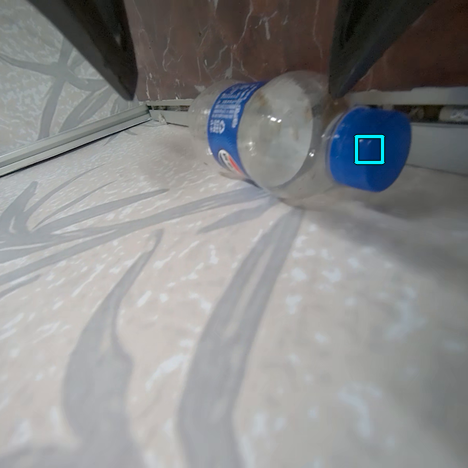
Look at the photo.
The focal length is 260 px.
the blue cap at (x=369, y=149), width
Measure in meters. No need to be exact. About 0.03 m, judging by the image.
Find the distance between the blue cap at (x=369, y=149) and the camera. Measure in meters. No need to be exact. Around 0.10 m.
